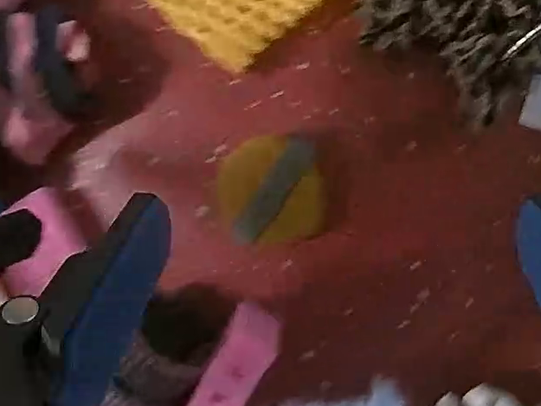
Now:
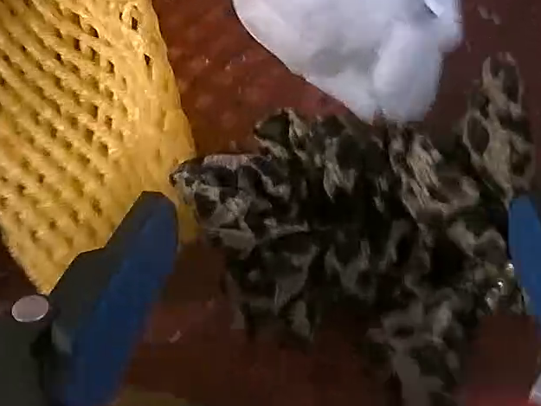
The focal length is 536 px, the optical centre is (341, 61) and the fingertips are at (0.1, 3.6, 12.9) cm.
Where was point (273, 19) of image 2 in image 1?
out of view
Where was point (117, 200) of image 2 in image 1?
out of view
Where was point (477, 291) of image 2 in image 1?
[509, 40]
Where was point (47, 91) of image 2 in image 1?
out of view
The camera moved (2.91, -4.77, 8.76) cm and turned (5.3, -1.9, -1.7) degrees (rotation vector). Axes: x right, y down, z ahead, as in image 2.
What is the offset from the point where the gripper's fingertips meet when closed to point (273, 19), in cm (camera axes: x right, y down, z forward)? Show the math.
Same point in image 1: out of view, so can't triangulate
Depth ≈ 11.7 cm
Right of the camera = (x - centre x) · depth / focal length = (273 - 341) · 11.7 / 536 = -1.5 cm
Down from the camera = (y - centre y) · depth / focal length = (19 - 61) · 11.7 / 536 = -0.9 cm
Offset = (right, down, depth) - fingertips = (-1.5, -0.9, 11.7) - (0.1, 3.6, 12.9) = (-1.6, -4.5, -1.2) cm
Is that point where the fingertips would close? no
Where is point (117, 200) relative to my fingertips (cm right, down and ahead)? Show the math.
Same point in image 1: out of view, so can't triangulate
Depth ≈ 13.2 cm
Right of the camera ≈ -6.0 cm
Down from the camera ≈ 3.8 cm
Offset = (right, down, depth) - fingertips = (-6.0, 3.8, 13.2) - (0.1, 3.6, 12.9) = (-6.1, 0.2, 0.3) cm
Is that point where the fingertips would close? no
